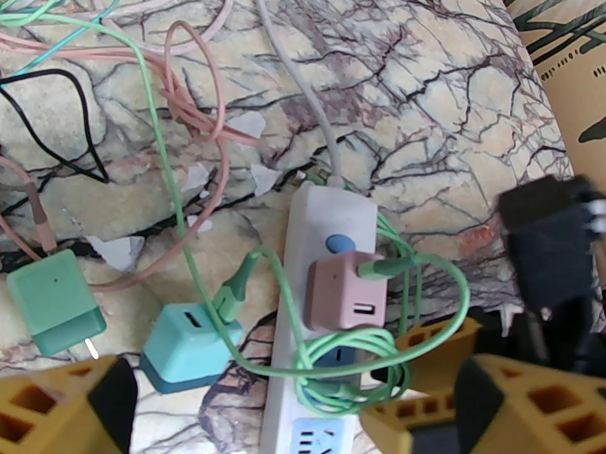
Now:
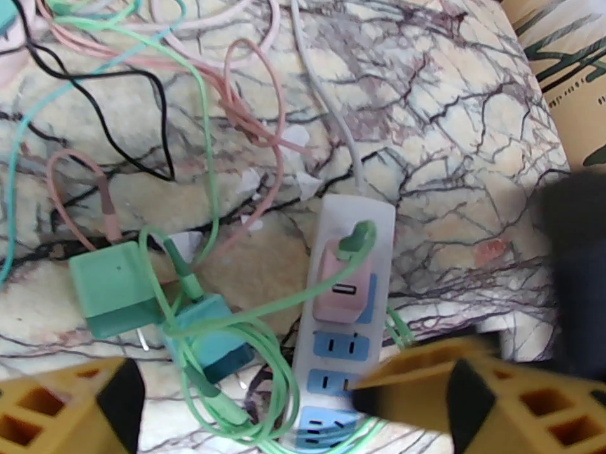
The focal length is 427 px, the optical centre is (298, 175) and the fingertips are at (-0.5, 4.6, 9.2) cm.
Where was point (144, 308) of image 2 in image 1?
[88, 320]
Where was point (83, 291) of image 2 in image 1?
[23, 306]
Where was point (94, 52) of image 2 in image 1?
[25, 50]
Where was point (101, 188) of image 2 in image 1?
[31, 196]
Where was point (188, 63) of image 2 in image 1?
[129, 51]
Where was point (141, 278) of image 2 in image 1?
[81, 289]
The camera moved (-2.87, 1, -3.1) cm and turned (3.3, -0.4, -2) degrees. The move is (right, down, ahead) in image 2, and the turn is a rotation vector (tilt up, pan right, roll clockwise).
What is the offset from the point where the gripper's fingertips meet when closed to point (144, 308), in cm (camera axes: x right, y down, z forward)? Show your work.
Match in image 1: (88, 320)
Lens distortion: too large to triangulate
Depth: about 20.1 cm
Right of the camera: about -7.9 cm
Down from the camera: about 6.9 cm
Offset = (right, down, depth) - fingertips = (-7.9, 6.9, 20.1) - (-0.5, 4.6, 9.2) = (-7.4, 2.3, 10.9) cm
Is that point where the fingertips would close? no
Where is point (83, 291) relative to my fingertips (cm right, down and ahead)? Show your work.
Match in image 1: (23, 306)
Lens distortion: too large to triangulate
Depth: about 18.9 cm
Right of the camera: about -10.9 cm
Down from the camera: about 5.9 cm
Offset = (right, down, depth) - fingertips = (-10.9, 5.9, 18.9) - (-0.5, 4.6, 9.2) = (-10.4, 1.3, 9.7) cm
Is that point where the fingertips would close? no
